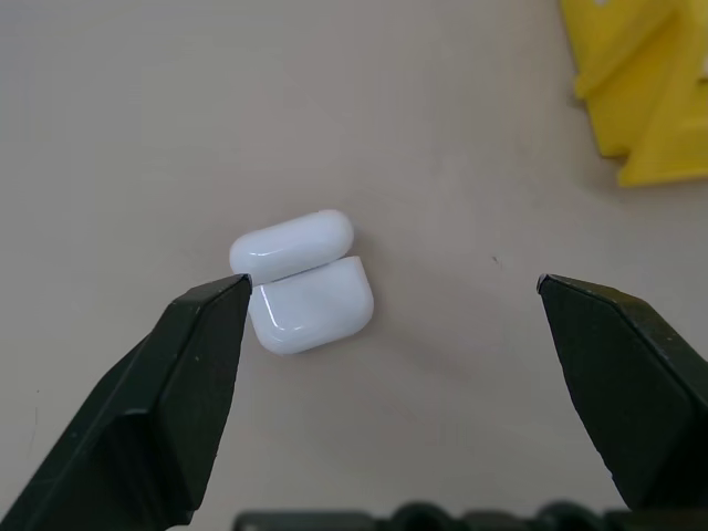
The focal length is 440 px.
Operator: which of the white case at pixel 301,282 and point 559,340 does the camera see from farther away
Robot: white case at pixel 301,282
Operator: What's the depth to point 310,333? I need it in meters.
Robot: 0.171
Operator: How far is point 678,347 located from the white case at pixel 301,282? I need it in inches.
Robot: 5.1
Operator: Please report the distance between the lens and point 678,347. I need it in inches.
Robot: 2.6
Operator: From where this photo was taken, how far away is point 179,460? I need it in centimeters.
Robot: 6.3
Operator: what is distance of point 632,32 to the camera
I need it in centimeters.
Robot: 16.3
